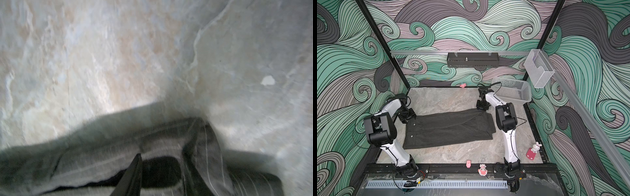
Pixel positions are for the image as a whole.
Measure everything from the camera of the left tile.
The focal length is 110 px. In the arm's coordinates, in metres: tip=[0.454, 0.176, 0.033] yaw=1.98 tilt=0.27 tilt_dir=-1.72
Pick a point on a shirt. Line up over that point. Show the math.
Shirt: at (161, 140)
Going straight down, the gripper lands at: (160, 153)
Error right in the picture ≈ 0.001 m
Error up in the picture ≈ 0.012 m
Picture right, in the arm's axes = (cos(yaw), sin(yaw)) = (cos(1.98), sin(1.98)) = (-0.398, 0.917)
Picture up, in the arm's axes = (-sin(yaw), cos(yaw)) = (-0.917, -0.398)
Move = error right * picture right + error up * picture up = 0.001 * (-0.398, 0.917) + 0.012 * (-0.917, -0.398) = (-0.011, -0.004) m
Target = tip + move = (0.454, 0.176) + (-0.011, -0.004) = (0.443, 0.172) m
Length of the move = sqrt((-0.011)^2 + (-0.004)^2) = 0.012 m
Lined up before the move (within 0.02 m)? 0.012 < 0.02, so yes
